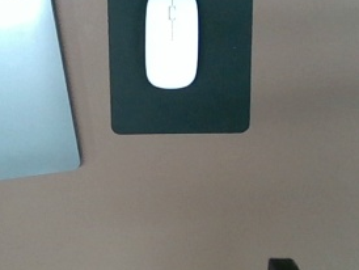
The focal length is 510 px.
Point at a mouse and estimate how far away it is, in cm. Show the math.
Location: (172, 38)
Opposite edges: (144, 38), (198, 38)
Size in the image = 198 − 144 = 54 px
True size ≈ 6.0 cm
Depth = focal length × true size / size in the image = 510 × 6.0 / 54 = 56.7 cm
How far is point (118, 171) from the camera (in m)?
0.619
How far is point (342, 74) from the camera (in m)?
0.597
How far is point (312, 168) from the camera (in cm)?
62.2
